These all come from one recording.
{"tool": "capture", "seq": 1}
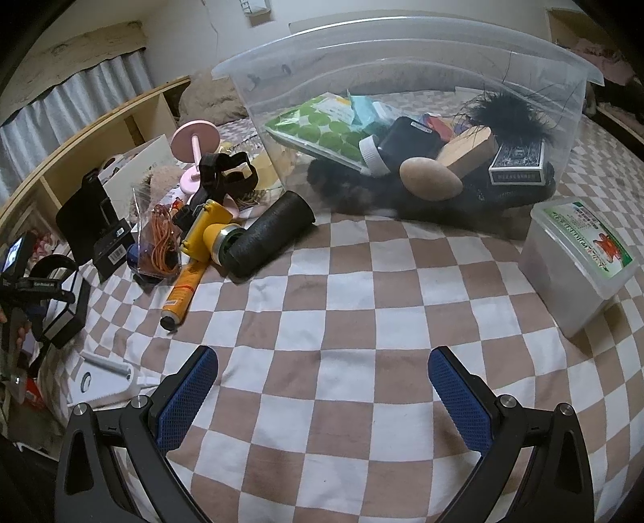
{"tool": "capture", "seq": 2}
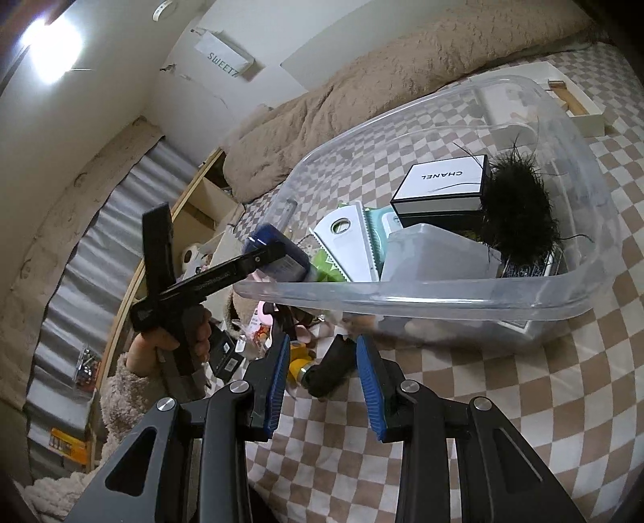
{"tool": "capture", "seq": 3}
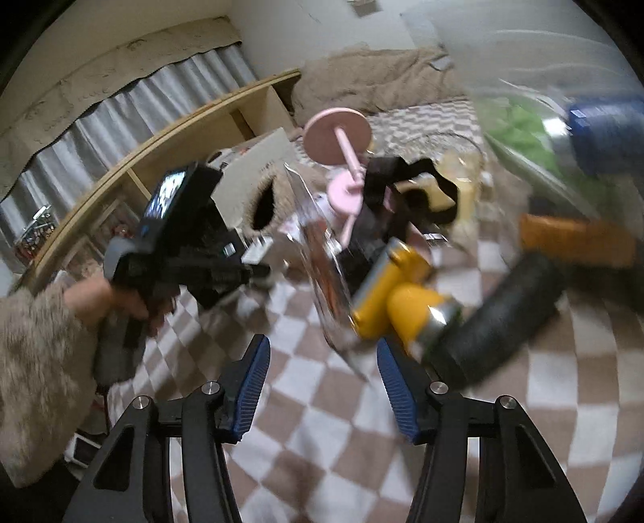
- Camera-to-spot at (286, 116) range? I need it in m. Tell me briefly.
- The spot at (286, 116) sits about 0.915 m away.
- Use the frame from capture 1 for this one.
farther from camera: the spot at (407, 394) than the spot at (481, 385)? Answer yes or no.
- Yes.
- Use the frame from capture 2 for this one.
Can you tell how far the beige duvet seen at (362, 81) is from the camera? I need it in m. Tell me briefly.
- It's about 0.702 m away.
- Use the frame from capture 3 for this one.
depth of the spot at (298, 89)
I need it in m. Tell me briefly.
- Approximately 0.841 m.
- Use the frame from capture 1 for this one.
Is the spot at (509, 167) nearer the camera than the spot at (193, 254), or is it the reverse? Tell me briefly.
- The closer one is the spot at (509, 167).
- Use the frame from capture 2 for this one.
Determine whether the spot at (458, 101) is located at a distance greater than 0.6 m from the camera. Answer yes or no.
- No.
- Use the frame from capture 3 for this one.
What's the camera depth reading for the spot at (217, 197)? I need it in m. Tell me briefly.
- Maybe 0.484 m.
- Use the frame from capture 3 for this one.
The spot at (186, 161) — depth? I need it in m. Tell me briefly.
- Estimated at 0.809 m.
